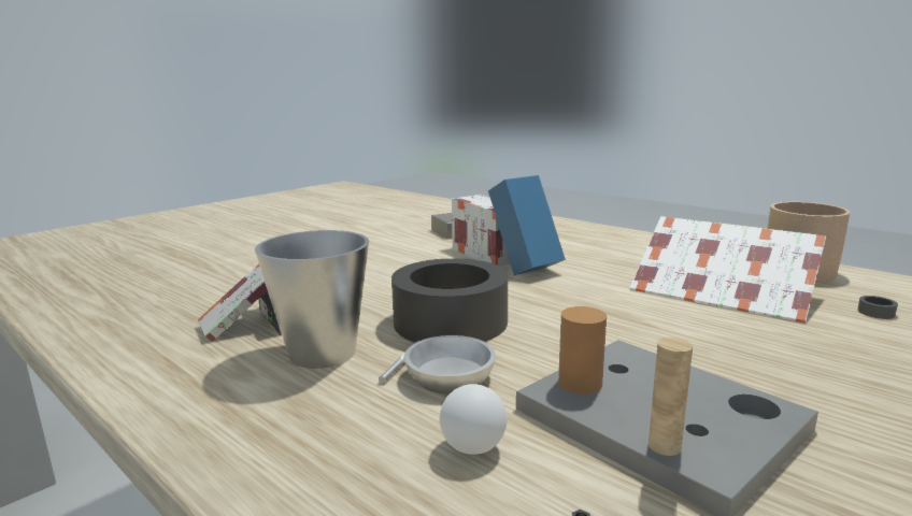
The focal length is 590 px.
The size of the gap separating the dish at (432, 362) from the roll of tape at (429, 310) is 1.9 cm.
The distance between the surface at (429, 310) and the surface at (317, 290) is 10.5 cm.
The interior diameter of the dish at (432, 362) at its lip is 6.4 cm.
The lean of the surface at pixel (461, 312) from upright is 0 degrees.
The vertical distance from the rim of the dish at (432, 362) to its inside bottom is 1.6 cm.
